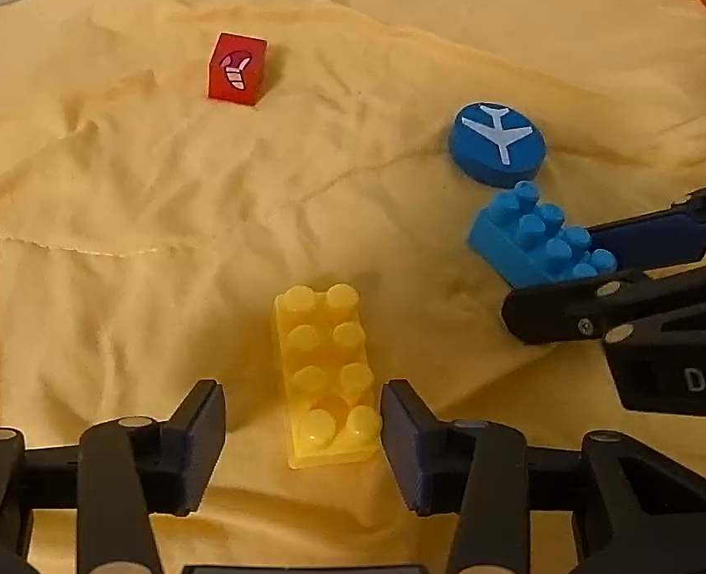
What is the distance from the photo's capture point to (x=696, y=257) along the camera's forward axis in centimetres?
18.2

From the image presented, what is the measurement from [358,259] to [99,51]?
6.00 inches

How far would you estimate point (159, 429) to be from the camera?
0.338 feet

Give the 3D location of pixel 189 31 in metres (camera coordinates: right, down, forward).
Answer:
(-0.073, -0.116, 0.258)

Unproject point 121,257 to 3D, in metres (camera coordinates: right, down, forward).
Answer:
(-0.075, -0.009, 0.192)

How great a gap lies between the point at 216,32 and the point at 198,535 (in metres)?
0.212

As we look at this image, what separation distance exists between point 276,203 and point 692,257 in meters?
0.144

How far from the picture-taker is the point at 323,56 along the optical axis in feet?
0.855

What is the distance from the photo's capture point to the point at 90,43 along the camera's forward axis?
0.246 metres

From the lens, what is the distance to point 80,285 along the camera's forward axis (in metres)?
0.184

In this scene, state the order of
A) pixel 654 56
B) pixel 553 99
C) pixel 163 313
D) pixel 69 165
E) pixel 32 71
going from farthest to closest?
pixel 654 56 > pixel 553 99 > pixel 32 71 > pixel 69 165 > pixel 163 313

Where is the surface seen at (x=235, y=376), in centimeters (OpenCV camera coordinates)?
(-3.4, 2.7, 17.9)

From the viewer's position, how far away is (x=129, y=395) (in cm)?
16.9

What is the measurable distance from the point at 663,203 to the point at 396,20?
15.3 cm

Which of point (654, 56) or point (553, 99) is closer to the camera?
point (553, 99)

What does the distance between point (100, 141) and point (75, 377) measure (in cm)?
9.7

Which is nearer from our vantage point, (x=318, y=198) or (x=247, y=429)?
(x=247, y=429)

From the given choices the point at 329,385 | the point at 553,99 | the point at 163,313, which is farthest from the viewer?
the point at 553,99

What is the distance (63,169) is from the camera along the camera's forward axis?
0.678ft

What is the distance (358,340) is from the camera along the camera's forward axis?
169mm

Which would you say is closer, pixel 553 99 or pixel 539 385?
pixel 539 385

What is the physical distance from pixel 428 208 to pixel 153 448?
5.84 inches

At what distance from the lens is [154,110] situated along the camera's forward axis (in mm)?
230
